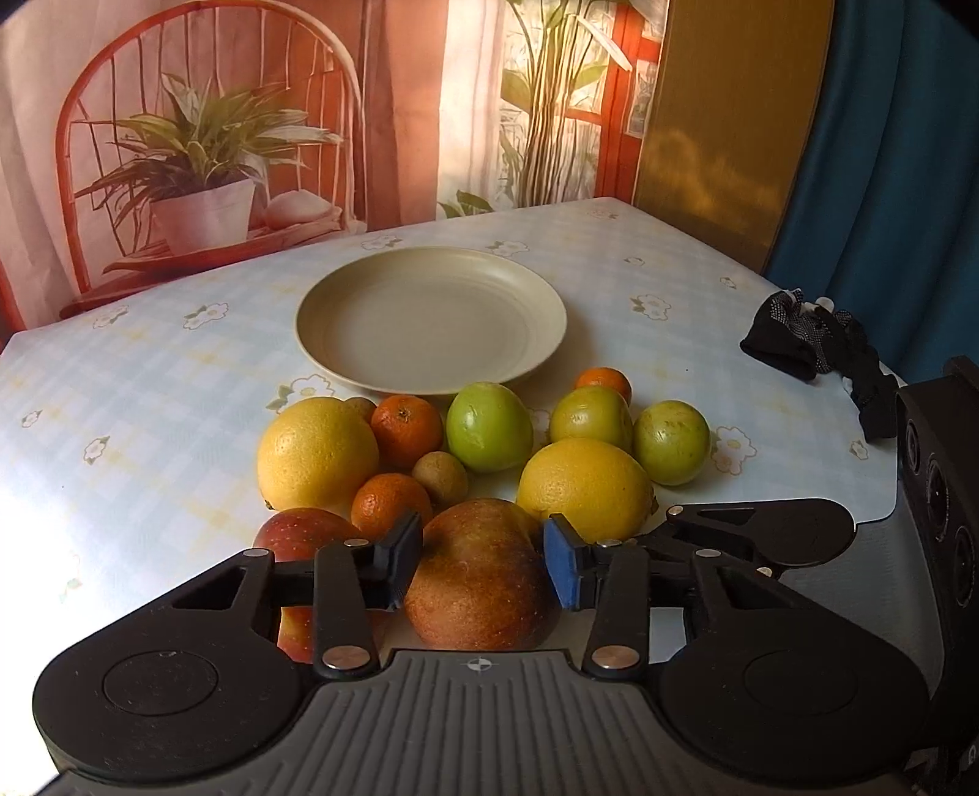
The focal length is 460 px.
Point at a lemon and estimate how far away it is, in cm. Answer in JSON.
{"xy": [582, 479], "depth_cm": 18.9}
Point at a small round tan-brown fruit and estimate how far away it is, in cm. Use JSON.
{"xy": [436, 471], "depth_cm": 20.9}
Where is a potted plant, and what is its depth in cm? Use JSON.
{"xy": [195, 167], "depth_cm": 39.4}
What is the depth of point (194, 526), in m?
0.201
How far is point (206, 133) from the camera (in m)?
0.372
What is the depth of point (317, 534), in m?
0.150
